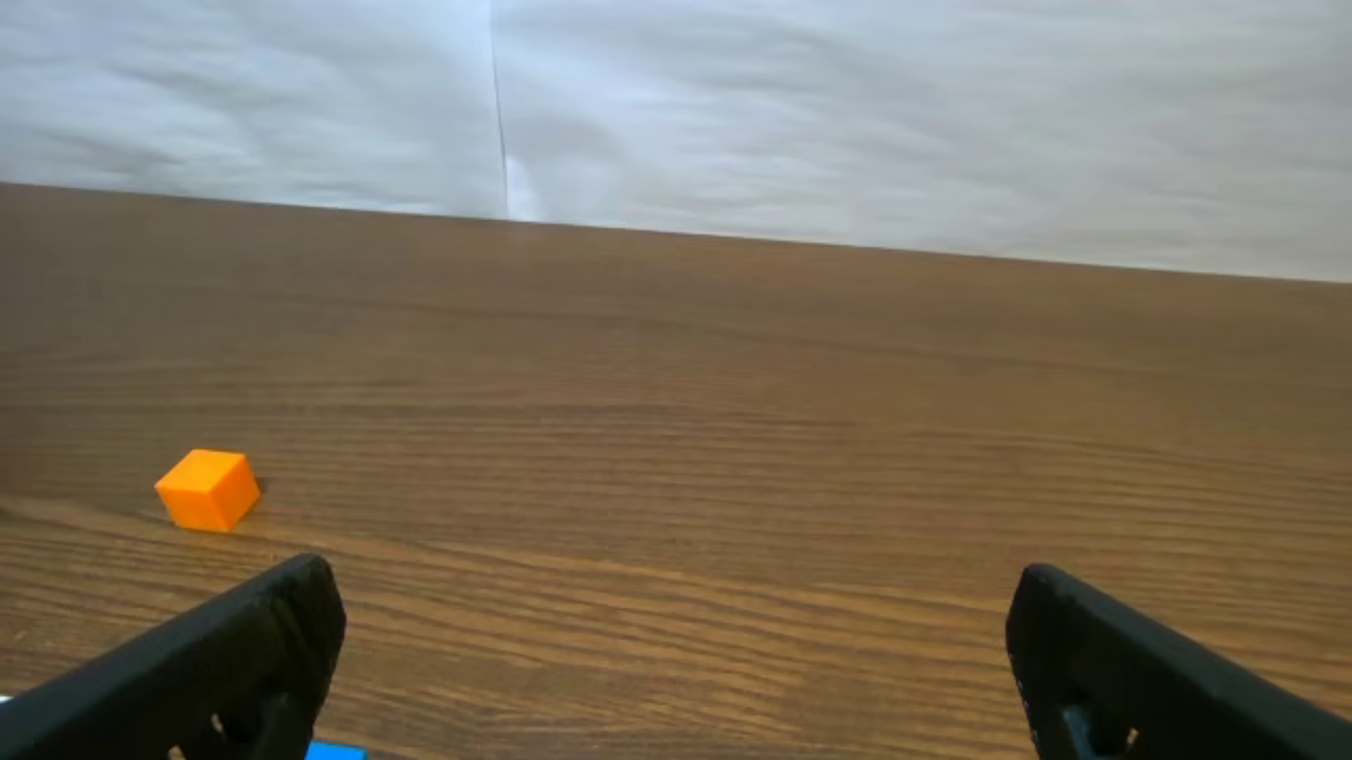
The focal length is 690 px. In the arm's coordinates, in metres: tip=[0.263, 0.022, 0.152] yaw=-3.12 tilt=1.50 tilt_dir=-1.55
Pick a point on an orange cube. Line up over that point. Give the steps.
Orange cube: at (205, 492)
Spot straight below the gripper: below the picture
Offset right in the picture ≈ -0.210 m
Offset up in the picture ≈ 0.164 m
Picture right, in the arm's axes = (cos(yaw), sin(yaw)) = (cos(-3.12), sin(-3.12)) = (-1.000, -0.022)
Picture up, in the arm's axes = (-sin(yaw), cos(yaw)) = (0.022, -1.000)
Move = offset right × picture right + offset up × picture up = -0.210 × (-1.000, -0.022) + 0.164 × (0.022, -1.000) = (0.214, -0.159) m
Target = tip + move = (0.263, 0.022) + (0.214, -0.159) = (0.477, -0.137) m
Distance to move = √(0.214² + (-0.159)²) = 0.267 m
Lined up before moving (within 0.02 m)? 0.267 ≥ 0.02, so no
